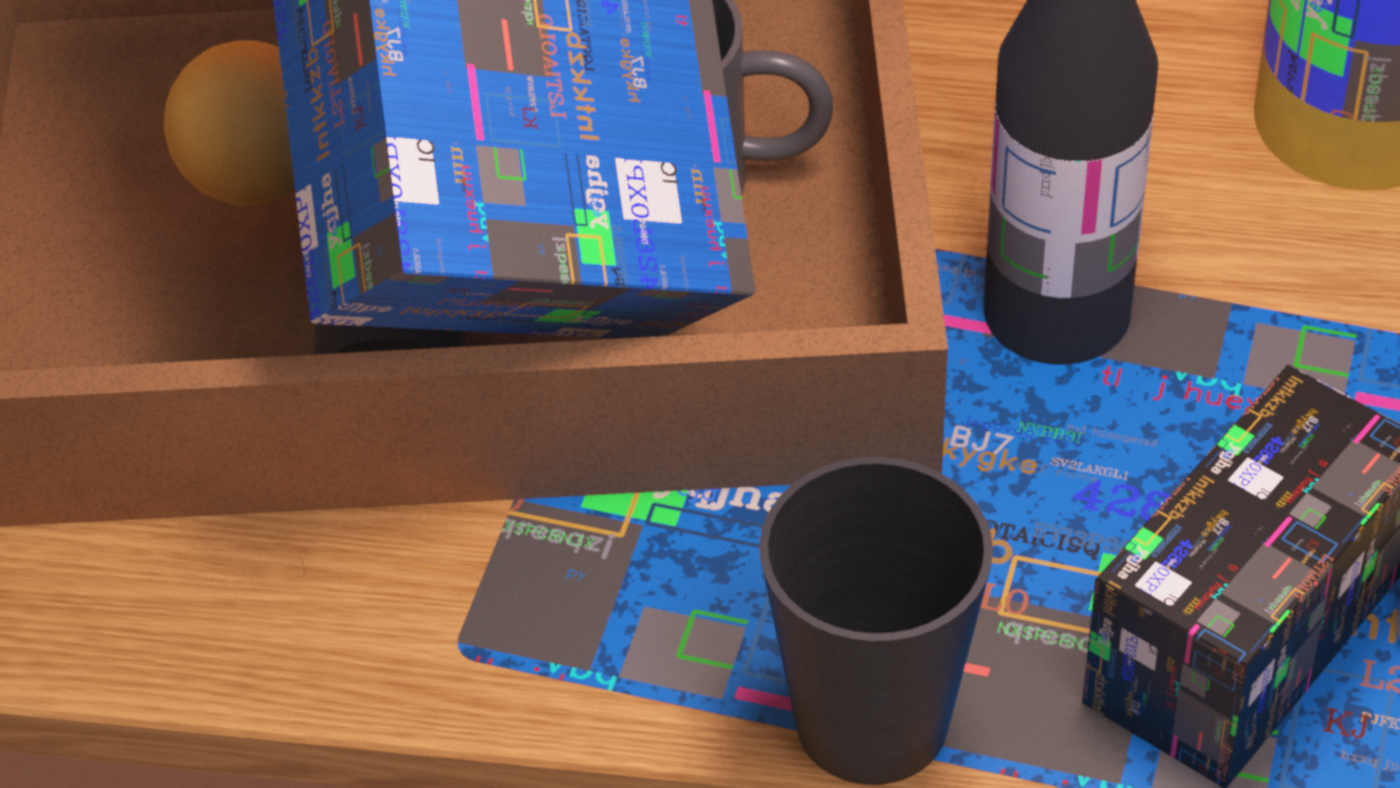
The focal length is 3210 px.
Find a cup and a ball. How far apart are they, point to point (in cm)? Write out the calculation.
Cup: at (874, 579), depth ≈ 116.1 cm
Ball: at (232, 124), depth ≈ 127.1 cm
Gap in the image plane ≈ 30.3 cm
Depth gap = 127.1 − 116.1 = 11.0 cm
Straight-line distance = √(gap in the image plane² + depth gap²) = √(30.3² + 11.0²) = 32.2 cm
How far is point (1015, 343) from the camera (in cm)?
128.7
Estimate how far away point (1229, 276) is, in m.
1.317
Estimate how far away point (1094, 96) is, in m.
1.179
